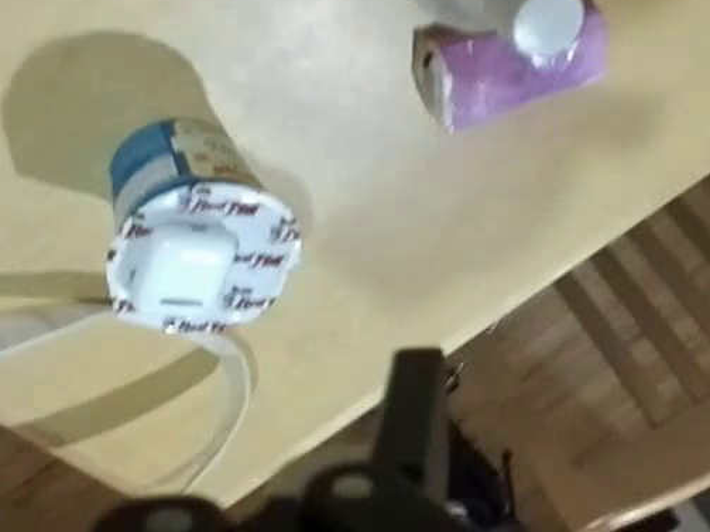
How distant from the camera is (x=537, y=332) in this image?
2.070 m

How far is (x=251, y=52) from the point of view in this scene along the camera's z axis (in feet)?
1.895

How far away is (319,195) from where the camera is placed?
0.650 meters

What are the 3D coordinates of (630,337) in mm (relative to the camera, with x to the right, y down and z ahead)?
(253, 66, 928)

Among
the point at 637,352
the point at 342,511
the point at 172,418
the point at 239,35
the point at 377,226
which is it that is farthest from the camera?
the point at 637,352

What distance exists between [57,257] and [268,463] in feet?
0.835

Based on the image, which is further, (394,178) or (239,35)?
(394,178)

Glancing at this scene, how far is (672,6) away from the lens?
0.649 m

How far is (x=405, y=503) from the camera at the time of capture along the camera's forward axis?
11.2cm

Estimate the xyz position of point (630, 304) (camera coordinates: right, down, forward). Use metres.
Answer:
(0.256, 0.035, 0.939)

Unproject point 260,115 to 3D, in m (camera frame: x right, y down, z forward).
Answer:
(-0.051, -0.085, 0.604)

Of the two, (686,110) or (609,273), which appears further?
(609,273)

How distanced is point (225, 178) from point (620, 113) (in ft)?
0.963

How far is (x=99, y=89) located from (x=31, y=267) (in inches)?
4.64

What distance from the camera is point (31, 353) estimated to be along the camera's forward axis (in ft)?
2.159

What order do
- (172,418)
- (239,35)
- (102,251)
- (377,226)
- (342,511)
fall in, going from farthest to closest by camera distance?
(172,418)
(377,226)
(102,251)
(239,35)
(342,511)

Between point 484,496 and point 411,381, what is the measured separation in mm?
1859

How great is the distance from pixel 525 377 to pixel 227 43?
1.677 meters

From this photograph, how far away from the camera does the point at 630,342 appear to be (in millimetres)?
927

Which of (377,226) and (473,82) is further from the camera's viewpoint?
(377,226)

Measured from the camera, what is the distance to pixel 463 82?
23.61 inches

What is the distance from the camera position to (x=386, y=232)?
0.689 metres

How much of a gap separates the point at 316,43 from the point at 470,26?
191mm
